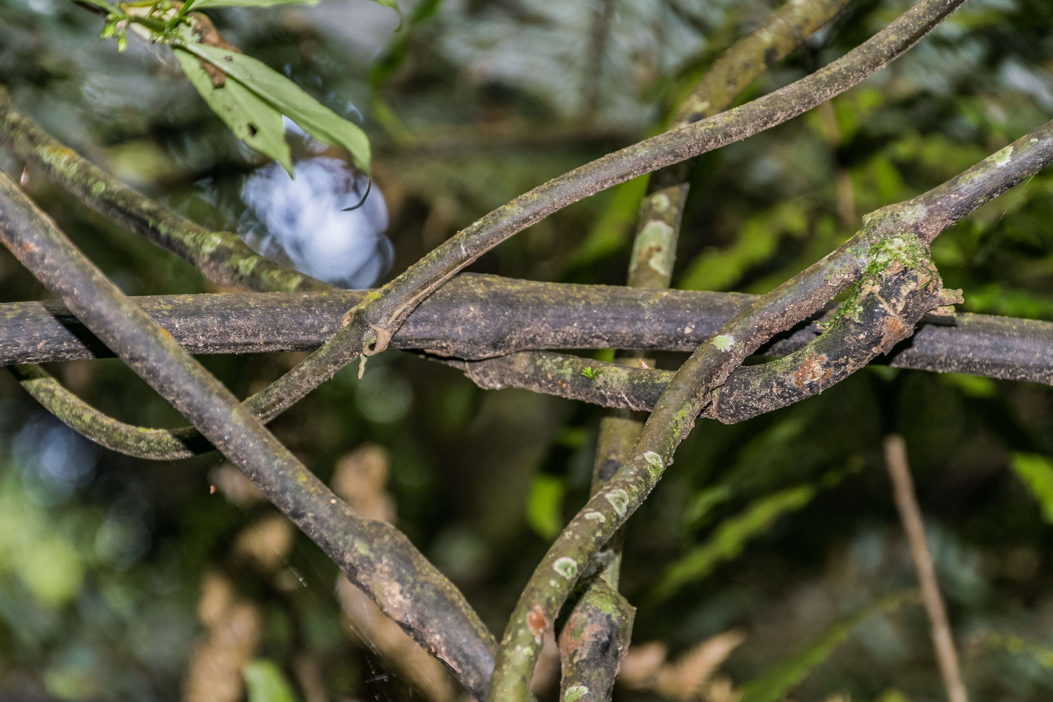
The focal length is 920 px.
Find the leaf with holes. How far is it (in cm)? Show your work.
Location: (289, 101)
Opposite edges: (187, 42), (369, 154)
Span in the image = sqrt((369 - 187)^2 + (154 - 42)^2) = 214 px
Real span ≈ 8.3 cm
Depth = focal length * real span / span in the image = 920 * 8.3 / 214 = 35.7 cm
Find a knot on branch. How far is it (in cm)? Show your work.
Location: (846, 334)
Opposite edges: (726, 422), (934, 264)
Span in the image = sqrt((934 - 726)^2 + (422 - 264)^2) = 261 px
Real span ≈ 8.2 cm
Depth = focal length * real span / span in the image = 920 * 8.2 / 261 = 28.9 cm
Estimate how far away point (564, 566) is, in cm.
24.7
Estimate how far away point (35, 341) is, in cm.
31.1
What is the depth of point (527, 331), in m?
0.340
